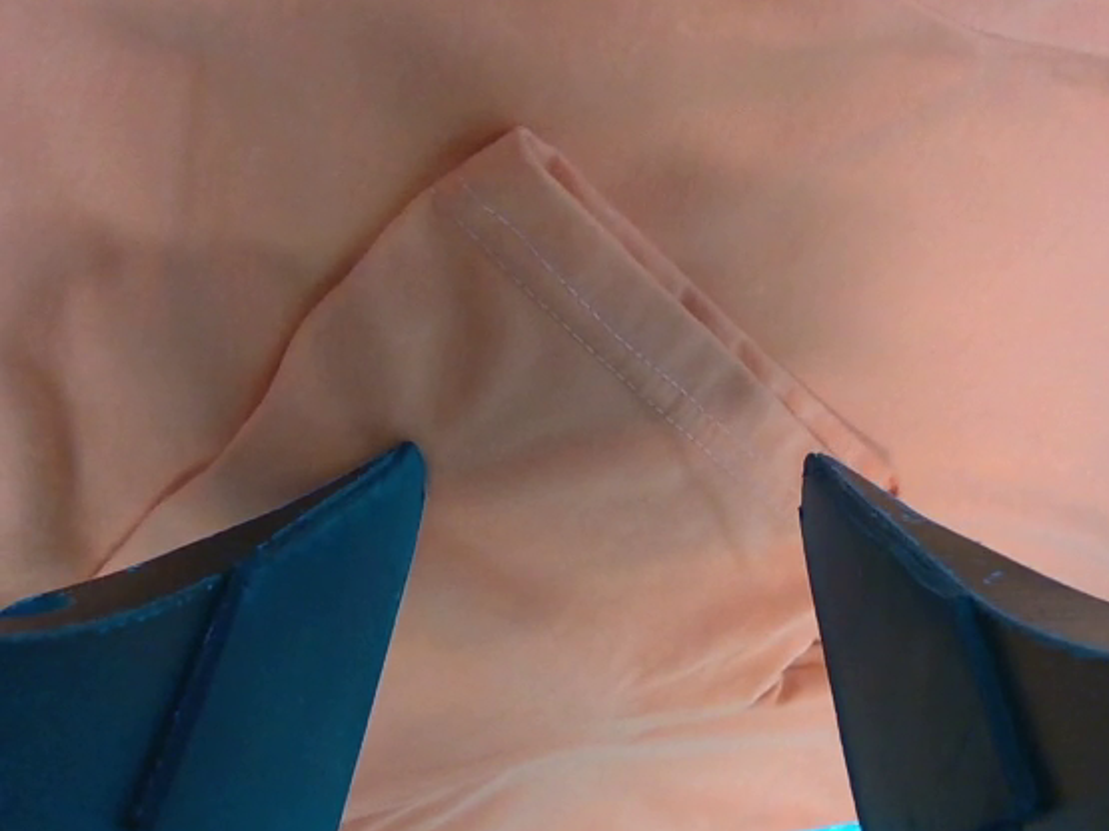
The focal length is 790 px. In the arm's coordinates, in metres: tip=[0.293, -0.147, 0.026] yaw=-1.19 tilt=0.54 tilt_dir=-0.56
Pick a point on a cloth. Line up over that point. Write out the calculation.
Cloth: at (660, 190)
Spot straight below the gripper: (582, 433)
Error right in the image ~ 0.020 m
Error up in the image ~ 0.046 m
Image right, in the arm's axes = (cos(yaw), sin(yaw)) = (cos(-1.19), sin(-1.19)) = (0.372, -0.928)
Image up, in the arm's axes = (-sin(yaw), cos(yaw)) = (0.928, 0.372)
Move = error right * image right + error up * image up = 0.020 * (0.372, -0.928) + 0.046 * (0.928, 0.372) = (0.050, -0.001) m
Goal = tip + move = (0.293, -0.147) + (0.050, -0.001) = (0.343, -0.148) m
Length of the move = sqrt(0.050**2 + (-0.001)**2) = 0.050 m
Already lined up (within 0.02 m)? 0.050 >= 0.02, so no
